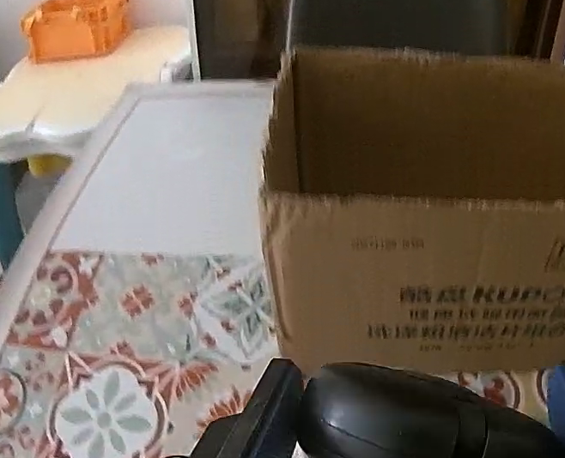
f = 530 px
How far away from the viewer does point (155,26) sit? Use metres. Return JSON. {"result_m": 1.493}
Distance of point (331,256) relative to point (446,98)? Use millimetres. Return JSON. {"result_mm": 159}
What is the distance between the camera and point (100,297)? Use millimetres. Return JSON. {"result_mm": 394}
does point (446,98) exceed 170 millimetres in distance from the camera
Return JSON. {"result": true}
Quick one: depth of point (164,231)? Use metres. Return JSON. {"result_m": 0.444}
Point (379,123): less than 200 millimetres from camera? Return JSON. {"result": false}
